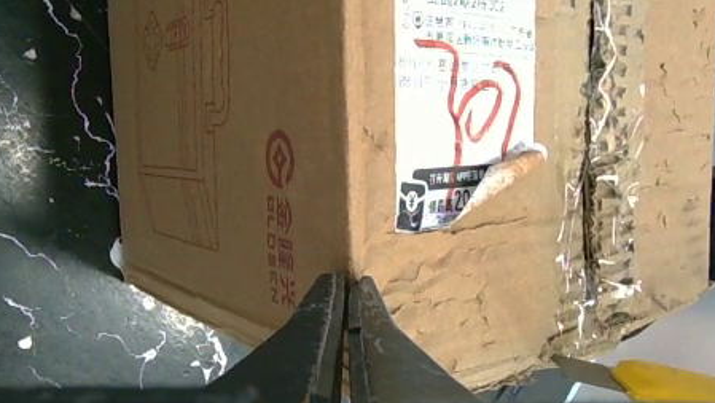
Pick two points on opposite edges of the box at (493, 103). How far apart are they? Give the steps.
True span ≈ 24.4 cm
Edge pixels: (115, 103), (712, 103)
Span in the image = 712 - 115 = 597 px
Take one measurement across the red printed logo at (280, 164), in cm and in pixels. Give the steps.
True span ≈ 1.5 cm
Edge pixels: (280, 129), (280, 188)
Span in the image = 188 - 129 = 59 px
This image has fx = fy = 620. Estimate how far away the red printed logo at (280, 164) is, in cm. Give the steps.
Depth = focal length × true span / span in the image = 620 × 1.5 / 59 = 15.8 cm
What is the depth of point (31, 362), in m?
0.275
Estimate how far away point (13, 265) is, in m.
0.267
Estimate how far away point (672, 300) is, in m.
0.231
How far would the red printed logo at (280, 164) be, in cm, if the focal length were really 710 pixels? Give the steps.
Depth = focal length × true span / span in the image = 710 × 1.5 / 59 = 18.1 cm
